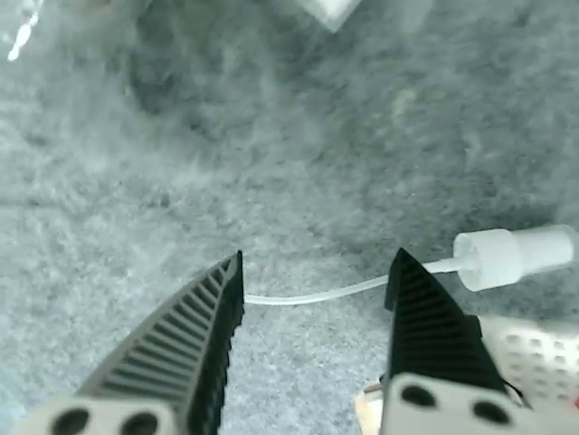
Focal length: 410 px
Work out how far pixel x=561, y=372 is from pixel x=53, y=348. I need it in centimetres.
22.5 cm.

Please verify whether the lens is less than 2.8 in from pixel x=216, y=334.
No.

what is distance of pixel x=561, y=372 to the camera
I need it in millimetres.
175 mm.

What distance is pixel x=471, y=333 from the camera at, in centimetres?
9.4 cm.

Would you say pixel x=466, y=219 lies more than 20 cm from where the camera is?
No.

